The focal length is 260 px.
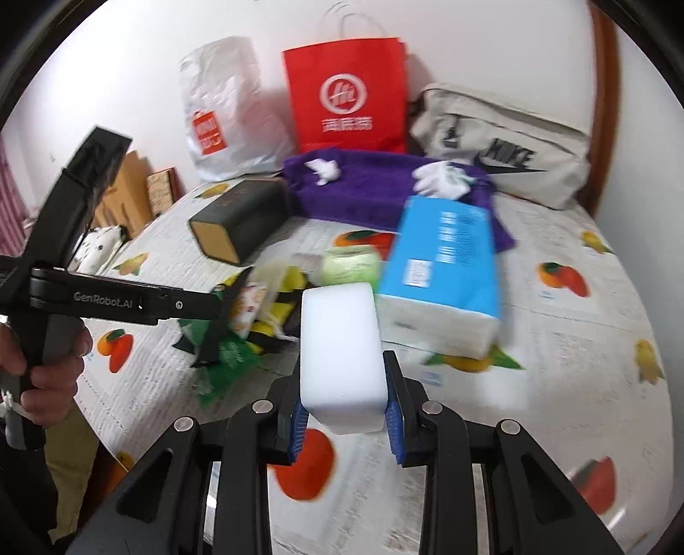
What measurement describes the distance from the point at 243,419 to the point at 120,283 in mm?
94

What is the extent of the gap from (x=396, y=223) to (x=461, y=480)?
0.297 meters

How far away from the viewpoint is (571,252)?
274 mm

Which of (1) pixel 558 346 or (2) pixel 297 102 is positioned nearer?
(1) pixel 558 346

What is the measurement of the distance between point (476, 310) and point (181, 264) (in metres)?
0.358

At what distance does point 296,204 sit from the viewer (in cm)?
35.2

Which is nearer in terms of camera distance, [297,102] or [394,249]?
[394,249]

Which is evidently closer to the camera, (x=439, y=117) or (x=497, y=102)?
(x=497, y=102)

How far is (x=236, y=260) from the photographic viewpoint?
0.292 m

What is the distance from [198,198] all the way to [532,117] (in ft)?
2.229

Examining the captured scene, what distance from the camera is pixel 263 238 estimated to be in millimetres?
320

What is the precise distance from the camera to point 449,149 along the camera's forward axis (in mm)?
394

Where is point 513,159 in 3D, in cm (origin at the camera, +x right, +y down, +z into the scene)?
(28.3, -22.5, 34.4)

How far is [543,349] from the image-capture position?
0.604 ft

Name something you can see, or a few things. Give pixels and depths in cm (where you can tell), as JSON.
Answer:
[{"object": "blue tissue pack", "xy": [444, 277], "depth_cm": 17.6}, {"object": "dark tin", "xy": [239, 222], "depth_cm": 27.4}, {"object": "purple towel", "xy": [363, 188], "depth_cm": 40.5}, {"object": "table", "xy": [577, 384]}, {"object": "white sponge", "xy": [340, 354], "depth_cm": 8.8}]

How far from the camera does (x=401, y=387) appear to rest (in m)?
0.086

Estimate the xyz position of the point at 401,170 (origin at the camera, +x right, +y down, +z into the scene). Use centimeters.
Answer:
(9.9, -22.2, 44.3)

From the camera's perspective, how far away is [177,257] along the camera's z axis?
1.087ft
